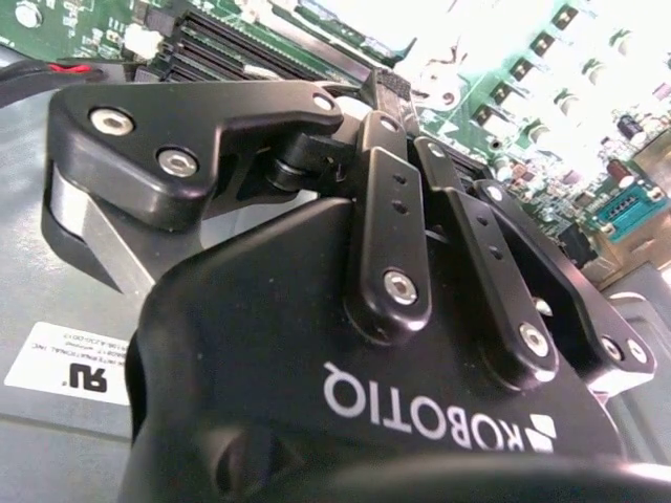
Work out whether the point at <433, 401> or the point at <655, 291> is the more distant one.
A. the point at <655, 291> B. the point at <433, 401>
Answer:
A
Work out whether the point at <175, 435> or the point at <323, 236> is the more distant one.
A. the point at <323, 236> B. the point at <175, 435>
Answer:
A
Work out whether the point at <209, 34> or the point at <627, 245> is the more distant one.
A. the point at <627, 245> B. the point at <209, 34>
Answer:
A
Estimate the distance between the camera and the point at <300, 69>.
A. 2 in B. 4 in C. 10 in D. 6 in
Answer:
D
